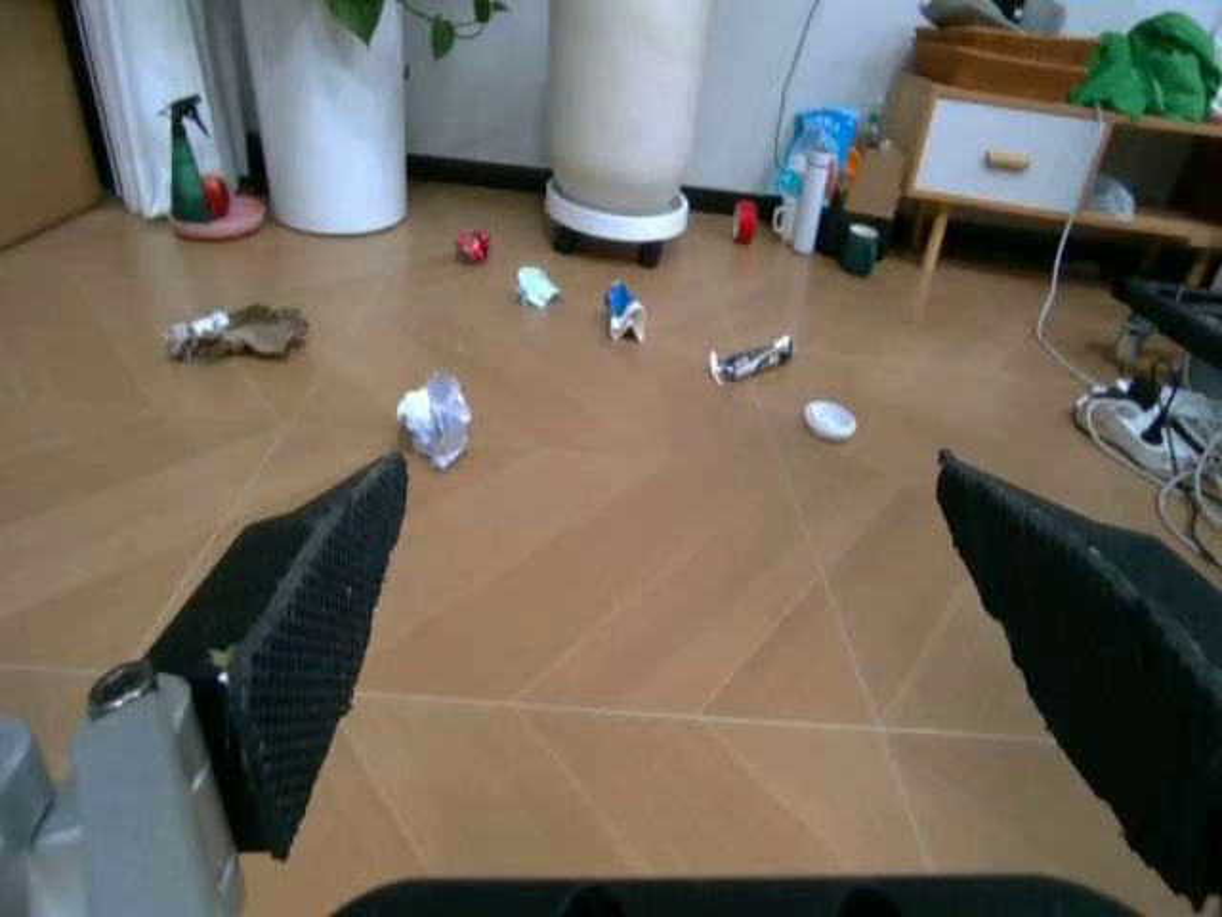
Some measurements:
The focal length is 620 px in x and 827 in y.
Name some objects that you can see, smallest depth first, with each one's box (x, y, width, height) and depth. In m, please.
- crumpled white paper: [397, 373, 75, 97]; 0.896 m
- crumpled brown paper: [164, 304, 145, 57]; 1.065 m
- white round lid: [804, 399, 53, 44]; 1.084 m
- white power strip: [1073, 388, 149, 93]; 1.153 m
- crumpled white paper: [517, 266, 42, 43]; 1.351 m
- green spray bottle: [162, 94, 48, 130]; 1.399 m
- green cloth: [1069, 11, 153, 111]; 1.628 m
- dark green mug: [840, 224, 38, 53]; 1.684 m
- white bottle: [790, 151, 42, 103]; 1.734 m

